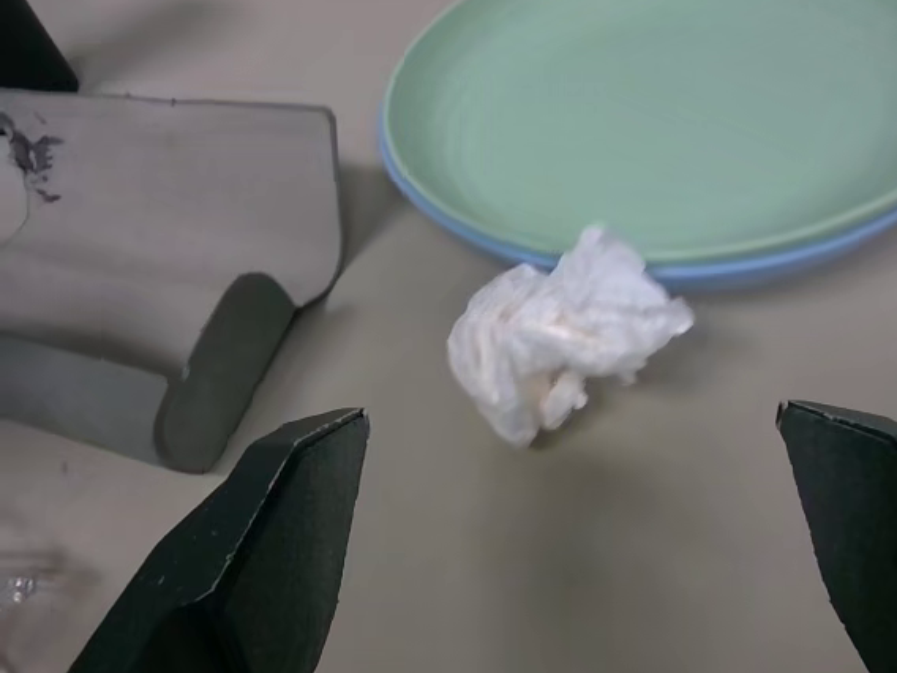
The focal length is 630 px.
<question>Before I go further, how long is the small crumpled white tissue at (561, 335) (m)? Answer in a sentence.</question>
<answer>It measures roughly 0.051 meters.</answer>
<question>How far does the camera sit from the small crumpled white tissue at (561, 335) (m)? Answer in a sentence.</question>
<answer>I'd say 0.140 meters.</answer>
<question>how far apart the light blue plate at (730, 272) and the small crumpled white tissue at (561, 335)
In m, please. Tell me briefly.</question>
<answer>Roughly 0.043 meters in a straight line.</answer>
